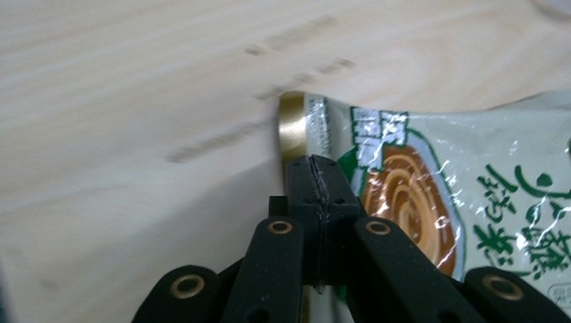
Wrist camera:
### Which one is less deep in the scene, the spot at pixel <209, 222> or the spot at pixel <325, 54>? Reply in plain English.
The spot at pixel <209, 222> is closer to the camera.

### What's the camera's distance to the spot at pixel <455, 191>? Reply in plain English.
Looks like 13.1 cm.

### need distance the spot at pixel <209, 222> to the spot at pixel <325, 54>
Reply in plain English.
Just about 9.7 cm.

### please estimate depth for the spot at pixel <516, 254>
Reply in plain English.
The camera is 12.6 cm from the spot at pixel <516, 254>.

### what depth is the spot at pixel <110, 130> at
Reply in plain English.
That's 11.9 cm.

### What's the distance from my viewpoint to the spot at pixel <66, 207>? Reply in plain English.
Approximately 10.8 cm.

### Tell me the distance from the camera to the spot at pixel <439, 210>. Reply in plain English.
Close to 12.7 cm.

